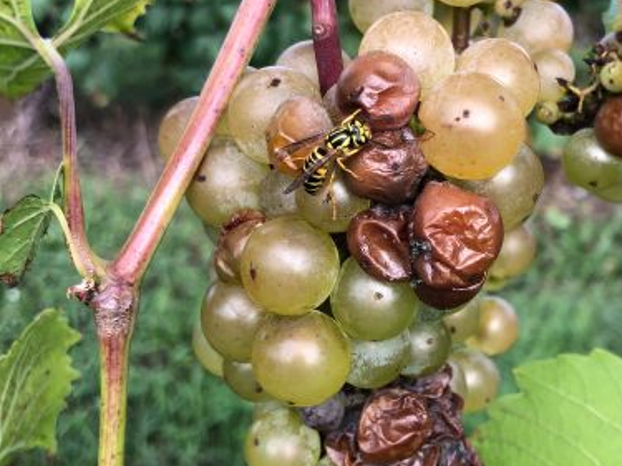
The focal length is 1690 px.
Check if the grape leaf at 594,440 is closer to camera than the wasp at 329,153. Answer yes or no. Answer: no
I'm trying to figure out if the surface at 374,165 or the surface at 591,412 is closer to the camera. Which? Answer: the surface at 374,165
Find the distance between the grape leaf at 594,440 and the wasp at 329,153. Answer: 5.5 inches
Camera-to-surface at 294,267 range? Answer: 9.0 inches
